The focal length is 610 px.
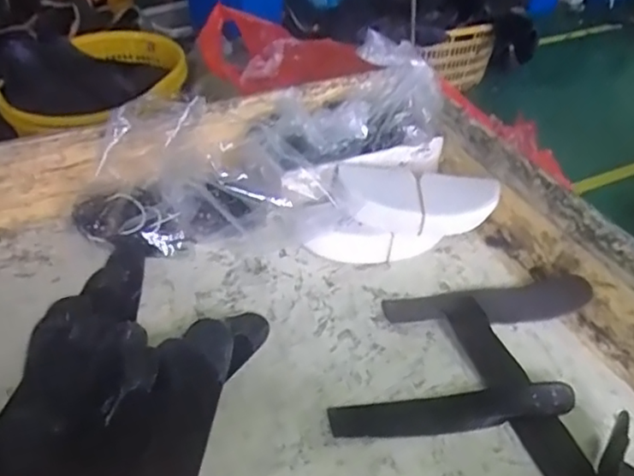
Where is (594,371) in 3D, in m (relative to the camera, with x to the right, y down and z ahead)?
(0.216, 0.104, 0.481)

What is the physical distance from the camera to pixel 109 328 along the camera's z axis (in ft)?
1.596

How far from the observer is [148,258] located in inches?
22.12

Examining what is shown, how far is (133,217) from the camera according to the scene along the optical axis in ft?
1.851

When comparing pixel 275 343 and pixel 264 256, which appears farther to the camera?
pixel 264 256

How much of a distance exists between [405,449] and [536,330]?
0.161m

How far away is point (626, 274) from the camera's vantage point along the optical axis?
1.563 feet

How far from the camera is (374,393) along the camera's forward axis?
0.459 metres

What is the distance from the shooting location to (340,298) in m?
0.535

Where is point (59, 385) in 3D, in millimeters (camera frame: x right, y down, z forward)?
(-186, 106, 444)

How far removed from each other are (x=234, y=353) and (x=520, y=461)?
0.720 ft

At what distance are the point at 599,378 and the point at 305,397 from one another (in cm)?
22.7

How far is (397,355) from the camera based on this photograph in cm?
48.7

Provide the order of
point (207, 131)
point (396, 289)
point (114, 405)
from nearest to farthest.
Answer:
point (114, 405), point (396, 289), point (207, 131)

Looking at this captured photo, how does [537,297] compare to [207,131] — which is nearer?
[537,297]

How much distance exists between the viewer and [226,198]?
55.5cm

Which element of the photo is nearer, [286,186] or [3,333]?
[3,333]

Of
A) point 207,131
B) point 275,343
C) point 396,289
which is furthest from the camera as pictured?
point 207,131

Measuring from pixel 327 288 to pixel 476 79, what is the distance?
2013mm

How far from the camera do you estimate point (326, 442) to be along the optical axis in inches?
16.86

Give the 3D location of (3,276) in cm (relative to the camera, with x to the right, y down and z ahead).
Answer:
(-28.3, 3.5, 55.5)

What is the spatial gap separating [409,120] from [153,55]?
1776mm

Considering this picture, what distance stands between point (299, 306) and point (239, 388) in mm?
96
